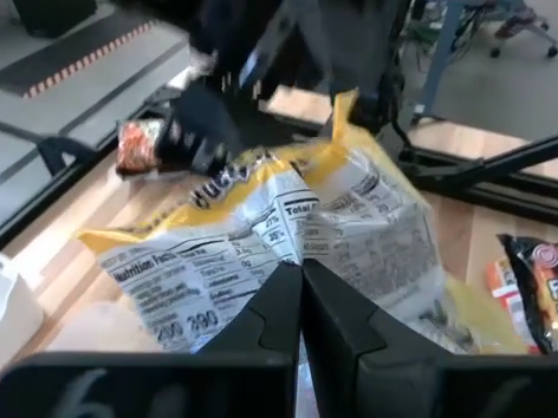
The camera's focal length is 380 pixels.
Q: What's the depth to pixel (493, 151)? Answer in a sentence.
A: The range from the camera to pixel (493, 151) is 60.1 cm.
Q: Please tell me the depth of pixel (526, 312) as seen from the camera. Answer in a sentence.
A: Pixel (526, 312) appears at a camera distance of 37.1 cm.
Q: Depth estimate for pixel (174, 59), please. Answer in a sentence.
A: The camera sees pixel (174, 59) at a depth of 269.3 cm.
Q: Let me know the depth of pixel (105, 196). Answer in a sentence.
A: From the viewpoint of this photo, pixel (105, 196) is 54.3 cm away.
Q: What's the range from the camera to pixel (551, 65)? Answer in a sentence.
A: In camera coordinates, pixel (551, 65) has a depth of 251.7 cm.
